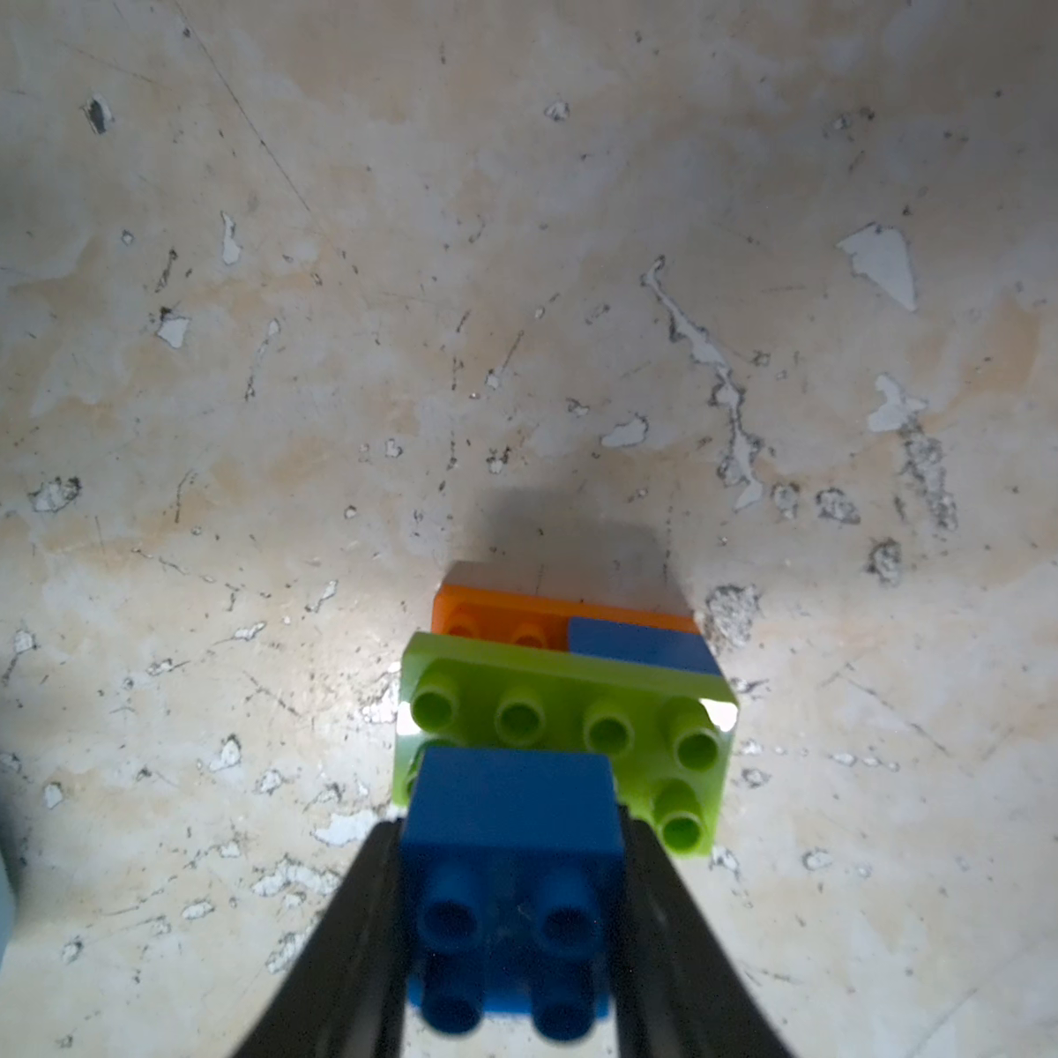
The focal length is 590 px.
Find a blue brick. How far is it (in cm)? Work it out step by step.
Location: (510, 831)
Endpoints: (405, 888), (619, 899)
Size in the image = sqrt((619 - 405)**2 + (899 - 888)**2) = 214 px
Physical size ~ 2.9 cm
Depth = focal length * physical size / size in the image = 590 * 2.9 / 214 = 8.0 cm
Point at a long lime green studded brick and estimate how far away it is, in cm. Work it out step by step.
Location: (481, 692)
Endpoints: (399, 714), (726, 770)
Size in the image = sqrt((726 - 399)**2 + (770 - 714)**2) = 332 px
Physical size ~ 6.0 cm
Depth = focal length * physical size / size in the image = 590 * 6.0 / 332 = 10.7 cm
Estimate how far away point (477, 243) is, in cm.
13.3
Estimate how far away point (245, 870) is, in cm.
17.2
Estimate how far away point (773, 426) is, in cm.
13.5
